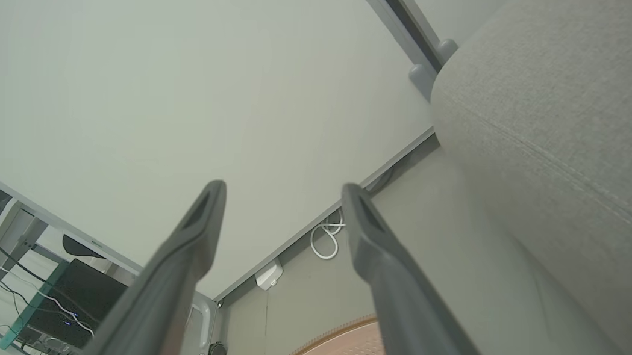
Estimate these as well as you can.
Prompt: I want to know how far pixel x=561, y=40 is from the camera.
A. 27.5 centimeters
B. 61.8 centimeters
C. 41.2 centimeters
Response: A

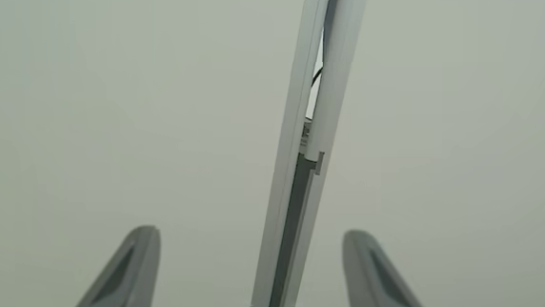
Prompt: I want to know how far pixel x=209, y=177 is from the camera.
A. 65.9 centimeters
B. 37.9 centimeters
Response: A

